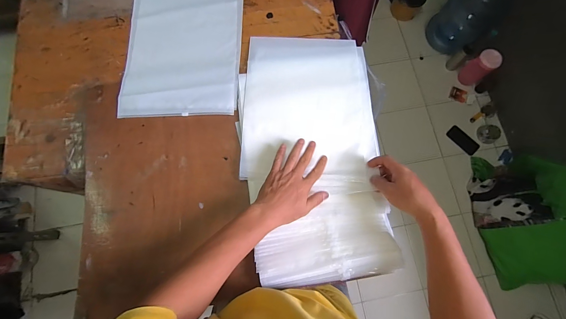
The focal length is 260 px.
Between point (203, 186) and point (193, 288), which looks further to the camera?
point (203, 186)

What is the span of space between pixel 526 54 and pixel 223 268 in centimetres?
190.7

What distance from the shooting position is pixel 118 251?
0.496 meters

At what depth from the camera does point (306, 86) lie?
23.17 inches

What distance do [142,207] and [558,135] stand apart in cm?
199.9

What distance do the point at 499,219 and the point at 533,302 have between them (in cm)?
45.6

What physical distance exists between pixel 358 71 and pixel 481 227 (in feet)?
4.066

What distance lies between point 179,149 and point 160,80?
161 mm

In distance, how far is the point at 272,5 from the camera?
652mm

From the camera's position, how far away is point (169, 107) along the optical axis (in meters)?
0.557

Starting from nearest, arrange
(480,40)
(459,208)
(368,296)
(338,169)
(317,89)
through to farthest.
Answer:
(338,169)
(317,89)
(368,296)
(459,208)
(480,40)

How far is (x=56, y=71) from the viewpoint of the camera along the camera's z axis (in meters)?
0.592

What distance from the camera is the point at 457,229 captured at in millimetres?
1381

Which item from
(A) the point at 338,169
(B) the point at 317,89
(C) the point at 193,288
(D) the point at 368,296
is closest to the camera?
(C) the point at 193,288

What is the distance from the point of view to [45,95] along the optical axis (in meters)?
0.576

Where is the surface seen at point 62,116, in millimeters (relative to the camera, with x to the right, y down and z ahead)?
(-486, -96, 579)

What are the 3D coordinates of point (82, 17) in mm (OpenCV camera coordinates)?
(-479, -338, 626)

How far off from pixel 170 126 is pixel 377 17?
1.681 metres

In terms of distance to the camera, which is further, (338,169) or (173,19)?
(173,19)

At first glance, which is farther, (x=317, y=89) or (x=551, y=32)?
(x=551, y=32)

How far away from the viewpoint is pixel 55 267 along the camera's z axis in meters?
1.337

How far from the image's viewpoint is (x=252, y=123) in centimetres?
55.3

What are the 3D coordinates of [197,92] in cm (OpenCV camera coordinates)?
(-18.8, -14.6, 57.4)
